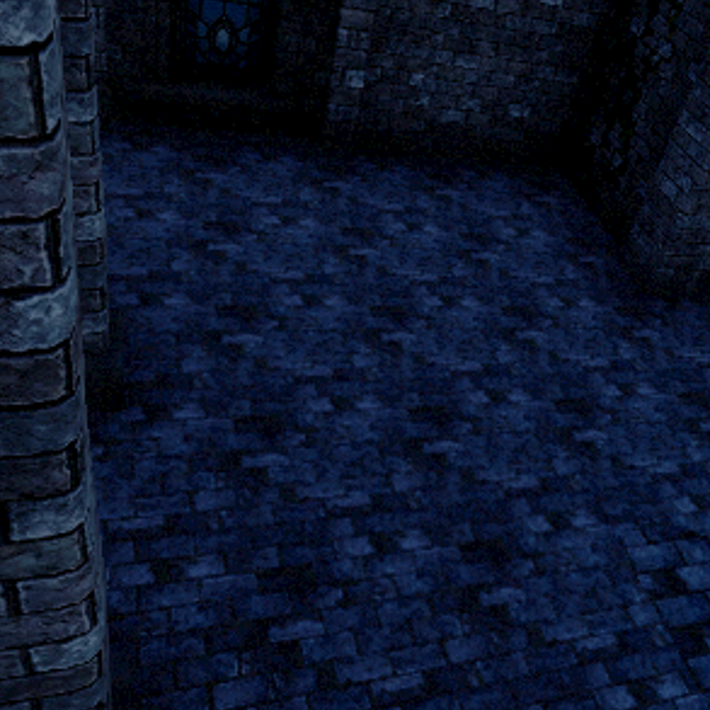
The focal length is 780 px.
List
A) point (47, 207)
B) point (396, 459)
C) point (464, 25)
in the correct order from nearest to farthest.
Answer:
1. point (47, 207)
2. point (396, 459)
3. point (464, 25)

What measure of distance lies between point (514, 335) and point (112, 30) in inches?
228

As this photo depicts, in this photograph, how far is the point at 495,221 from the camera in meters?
9.96

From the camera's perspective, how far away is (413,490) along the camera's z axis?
247 inches

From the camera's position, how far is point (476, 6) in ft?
32.1

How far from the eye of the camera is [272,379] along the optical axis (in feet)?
23.1

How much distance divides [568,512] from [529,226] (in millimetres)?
4823

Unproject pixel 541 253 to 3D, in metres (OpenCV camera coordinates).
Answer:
(2.38, -1.28, 9.54)

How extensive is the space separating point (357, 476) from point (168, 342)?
215 centimetres

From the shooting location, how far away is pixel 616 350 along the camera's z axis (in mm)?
8200

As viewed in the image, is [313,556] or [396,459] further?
[396,459]

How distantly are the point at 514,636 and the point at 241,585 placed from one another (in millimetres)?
1927

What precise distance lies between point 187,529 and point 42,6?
4.43 m

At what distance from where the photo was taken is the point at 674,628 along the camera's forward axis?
559 cm

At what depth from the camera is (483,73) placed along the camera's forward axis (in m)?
10.4

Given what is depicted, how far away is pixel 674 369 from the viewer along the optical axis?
318 inches

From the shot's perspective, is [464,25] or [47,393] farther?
[464,25]

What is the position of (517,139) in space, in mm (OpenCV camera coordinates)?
(2421, -3162, 11163)

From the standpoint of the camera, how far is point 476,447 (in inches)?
265

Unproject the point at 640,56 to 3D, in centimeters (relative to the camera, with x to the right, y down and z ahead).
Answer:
(372, -386, 961)

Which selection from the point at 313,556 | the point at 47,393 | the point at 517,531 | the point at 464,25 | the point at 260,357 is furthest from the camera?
the point at 464,25

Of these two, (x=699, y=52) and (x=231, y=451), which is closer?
(x=231, y=451)

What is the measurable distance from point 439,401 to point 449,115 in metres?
5.21
